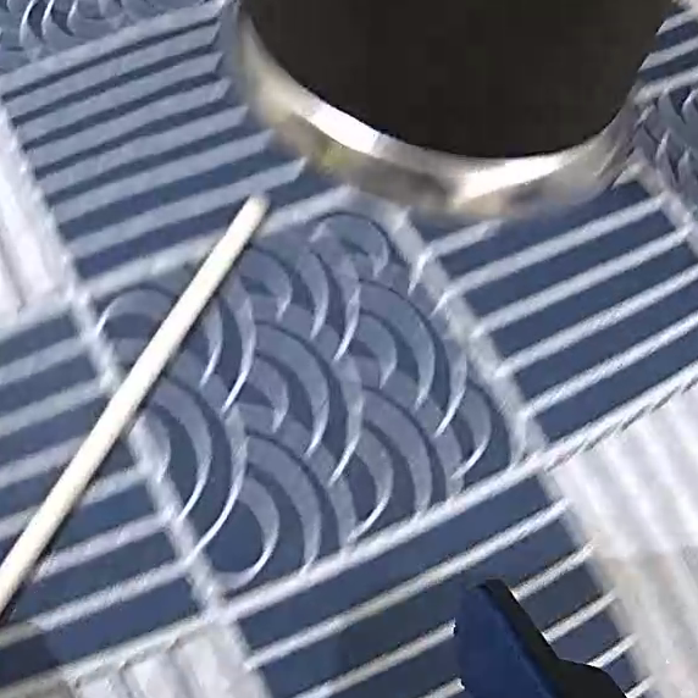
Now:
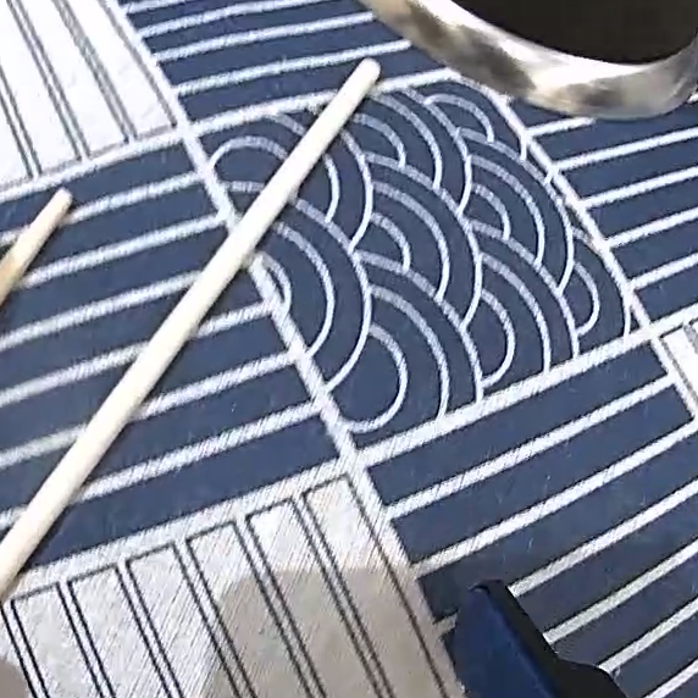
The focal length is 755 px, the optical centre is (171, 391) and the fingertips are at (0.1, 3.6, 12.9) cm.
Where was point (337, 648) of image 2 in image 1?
out of view
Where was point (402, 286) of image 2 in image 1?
[277, 440]
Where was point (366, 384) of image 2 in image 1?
[235, 541]
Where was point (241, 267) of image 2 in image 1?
[122, 431]
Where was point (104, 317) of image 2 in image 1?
out of view
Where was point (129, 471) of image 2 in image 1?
[24, 625]
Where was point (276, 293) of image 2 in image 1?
[155, 454]
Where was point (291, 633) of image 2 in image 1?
out of view
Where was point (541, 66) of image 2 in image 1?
[439, 177]
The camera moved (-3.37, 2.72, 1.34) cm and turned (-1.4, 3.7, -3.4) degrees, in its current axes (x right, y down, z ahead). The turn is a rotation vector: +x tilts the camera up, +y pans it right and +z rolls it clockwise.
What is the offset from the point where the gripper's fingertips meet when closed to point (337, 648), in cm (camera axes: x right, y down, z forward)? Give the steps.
Match in image 1: out of view, so can't triangulate
Estimated depth ≈ 11.7 cm
Right of the camera ≈ 2.7 cm
Down from the camera ≈ 4.2 cm
From the fingertips = (right, down, depth) − fingertips = (2.7, 4.2, 11.7) − (0.1, 3.6, 12.9) = (2.6, 0.6, -1.2) cm
Is that point where the fingertips would close? maybe
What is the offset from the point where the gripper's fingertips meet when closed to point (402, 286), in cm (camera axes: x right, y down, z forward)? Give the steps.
Match in image 1: (277, 440)
Lens distortion: small
With the camera's turn undone = (277, 440) rotated by (1.4, -3.7, 3.4) degrees = (225, 426)
Disparity in x = 225 − 402 = -177 px
Pixels from centre = 225 − 171 = 54 px
Depth = (focal length × move right − pixels from centre × move ahead) / disparity = (755 × (-3.37) − 54 × 1.34) / (-177) = (-2544.35 − 72.36) / (-177) = -2616.71 / (-177) = 14.8 cm
Right of the camera ≈ 4.7 cm
Down from the camera ≈ -2.1 cm
From the fingertips = (right, down, depth) − fingertips = (4.7, -2.1, 14.8) − (0.1, 3.6, 12.9) = (4.6, -5.7, 1.9) cm
Is that point where the fingertips would close? no
